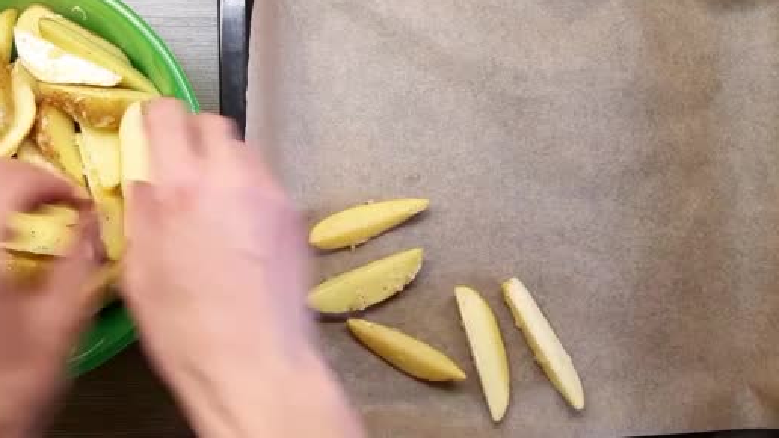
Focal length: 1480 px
Width-wise, the seasoned potato slice at (x=405, y=352) comes in at 2 cm.
The object referred to as the seasoned potato slice at (x=405, y=352) is roughly 8 cm long.
